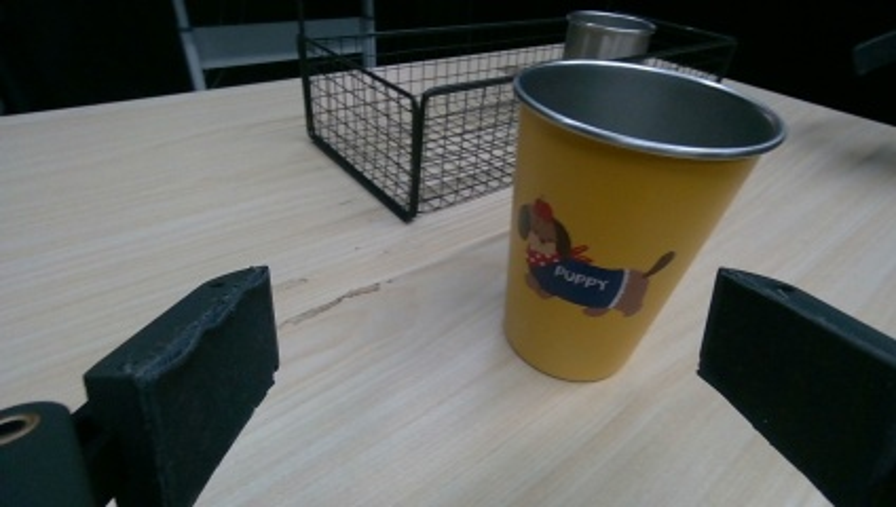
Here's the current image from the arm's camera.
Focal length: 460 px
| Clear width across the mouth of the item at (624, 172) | 0.076 meters |
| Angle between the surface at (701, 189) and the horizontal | 82 degrees |
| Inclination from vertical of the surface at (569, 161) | 8 degrees |
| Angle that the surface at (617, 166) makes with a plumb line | 8 degrees |
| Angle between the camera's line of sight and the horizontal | 37 degrees |
